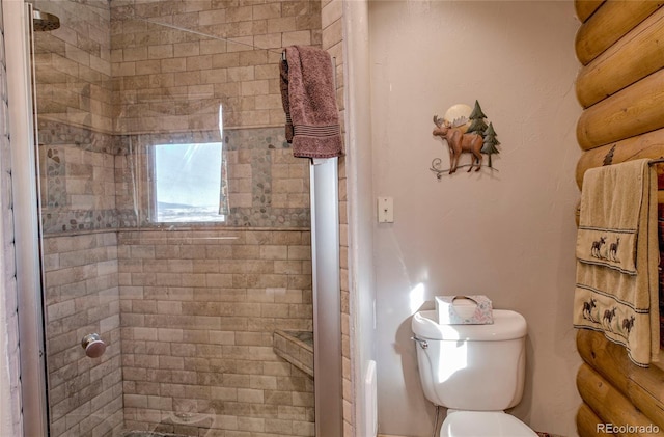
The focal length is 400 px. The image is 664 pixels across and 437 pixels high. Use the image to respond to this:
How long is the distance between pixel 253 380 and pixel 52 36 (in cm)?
156

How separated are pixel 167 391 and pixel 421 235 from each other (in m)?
1.36

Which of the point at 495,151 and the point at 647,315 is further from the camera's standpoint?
the point at 495,151

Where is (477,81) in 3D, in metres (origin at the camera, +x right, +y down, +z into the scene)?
(0.69, -0.65, 1.88)

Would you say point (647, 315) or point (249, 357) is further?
point (249, 357)

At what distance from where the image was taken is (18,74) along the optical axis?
1277mm

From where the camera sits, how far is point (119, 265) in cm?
170

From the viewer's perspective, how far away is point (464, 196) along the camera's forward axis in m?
1.91

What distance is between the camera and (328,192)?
4.53ft

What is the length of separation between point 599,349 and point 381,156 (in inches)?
49.6

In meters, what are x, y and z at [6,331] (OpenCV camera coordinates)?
(-1.03, 0.36, 1.26)

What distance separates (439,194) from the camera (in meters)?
1.93

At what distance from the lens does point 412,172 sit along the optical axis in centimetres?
194

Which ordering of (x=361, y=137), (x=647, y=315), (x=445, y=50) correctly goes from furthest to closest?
(x=445, y=50) → (x=361, y=137) → (x=647, y=315)

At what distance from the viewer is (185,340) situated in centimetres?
175

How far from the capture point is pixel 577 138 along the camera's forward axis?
1833 millimetres

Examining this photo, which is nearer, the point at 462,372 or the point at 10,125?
the point at 10,125

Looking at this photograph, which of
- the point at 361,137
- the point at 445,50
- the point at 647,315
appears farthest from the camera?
the point at 445,50

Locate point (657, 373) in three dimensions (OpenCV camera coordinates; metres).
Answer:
(1.08, 0.52, 1.32)

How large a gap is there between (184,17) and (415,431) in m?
2.36

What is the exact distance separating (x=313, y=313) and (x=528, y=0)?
1.72 meters

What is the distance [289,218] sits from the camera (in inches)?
63.8

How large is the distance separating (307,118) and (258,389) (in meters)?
1.20
